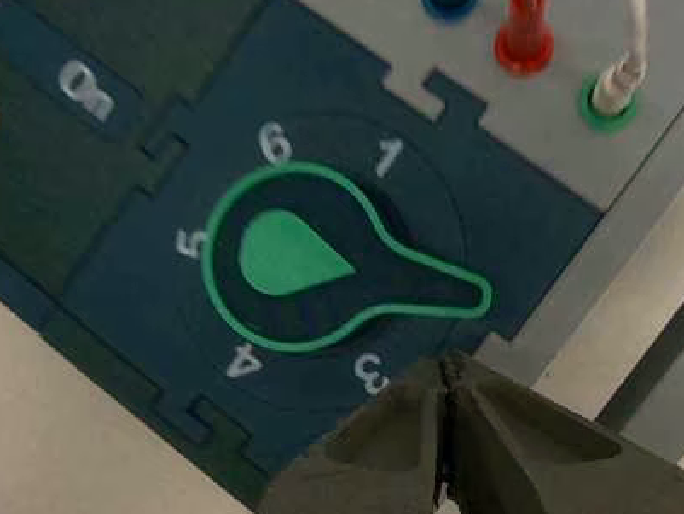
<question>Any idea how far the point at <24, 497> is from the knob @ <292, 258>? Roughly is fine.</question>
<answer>About 8 inches</answer>
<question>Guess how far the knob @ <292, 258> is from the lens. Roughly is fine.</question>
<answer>About 6 inches</answer>
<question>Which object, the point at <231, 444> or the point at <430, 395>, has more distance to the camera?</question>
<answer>The point at <231, 444></answer>
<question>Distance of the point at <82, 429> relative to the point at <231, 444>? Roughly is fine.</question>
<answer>About 5 inches</answer>
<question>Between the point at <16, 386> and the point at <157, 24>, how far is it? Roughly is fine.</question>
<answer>About 7 inches</answer>
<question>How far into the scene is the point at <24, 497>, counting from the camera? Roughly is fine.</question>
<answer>About 12 inches</answer>
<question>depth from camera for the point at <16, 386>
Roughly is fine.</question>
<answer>About 12 inches</answer>
